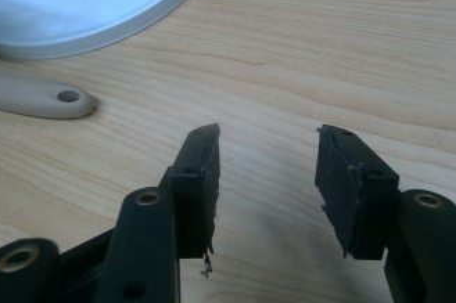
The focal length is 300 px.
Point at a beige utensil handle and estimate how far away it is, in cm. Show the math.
Position in the image: (35, 97)
Opposite edges: (17, 112), (21, 78)
Apparent size = √((21 - 17)² + (112 - 78)²) = 34 px
Physical size ≈ 2.1 cm
Distance from the camera = focal length · physical size / apparent size = 300 · 2.1 / 34 = 18.5 cm
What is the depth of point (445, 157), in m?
0.14
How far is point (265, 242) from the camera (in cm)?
12.8
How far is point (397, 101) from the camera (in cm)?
16.0
